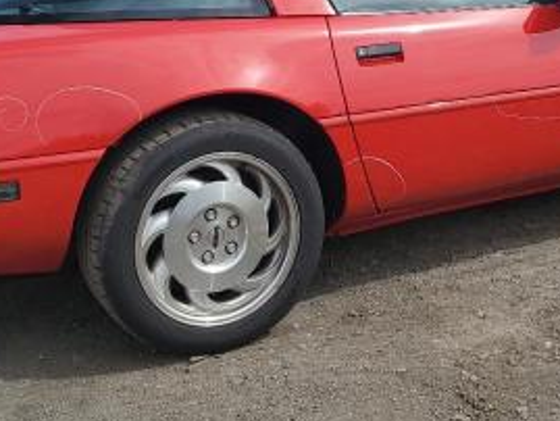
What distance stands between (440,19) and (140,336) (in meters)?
1.33

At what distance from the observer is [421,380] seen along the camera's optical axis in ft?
9.67

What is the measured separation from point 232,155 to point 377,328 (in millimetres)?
685

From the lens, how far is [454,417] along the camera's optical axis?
9.03 ft

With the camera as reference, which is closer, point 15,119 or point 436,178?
point 15,119

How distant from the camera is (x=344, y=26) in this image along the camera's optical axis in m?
3.27

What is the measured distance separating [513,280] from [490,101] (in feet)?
1.90

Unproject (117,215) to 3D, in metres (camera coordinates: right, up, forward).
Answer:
(-0.43, -0.01, 2.95)

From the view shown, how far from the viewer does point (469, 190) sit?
11.5ft

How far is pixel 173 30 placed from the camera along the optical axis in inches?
122

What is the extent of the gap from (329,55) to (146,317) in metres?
0.91

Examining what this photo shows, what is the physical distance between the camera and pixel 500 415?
2752 millimetres

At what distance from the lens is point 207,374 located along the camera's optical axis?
10.1 feet

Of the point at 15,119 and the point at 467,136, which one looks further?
the point at 467,136

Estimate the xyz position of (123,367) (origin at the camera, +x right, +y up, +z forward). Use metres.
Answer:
(-0.43, -0.43, 3.14)

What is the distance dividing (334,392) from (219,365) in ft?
1.21

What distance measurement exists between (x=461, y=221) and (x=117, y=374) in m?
1.54

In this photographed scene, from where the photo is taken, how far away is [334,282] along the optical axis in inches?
143

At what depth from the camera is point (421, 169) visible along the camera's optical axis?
337 cm

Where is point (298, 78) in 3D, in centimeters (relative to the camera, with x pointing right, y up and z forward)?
(5, 38, 315)
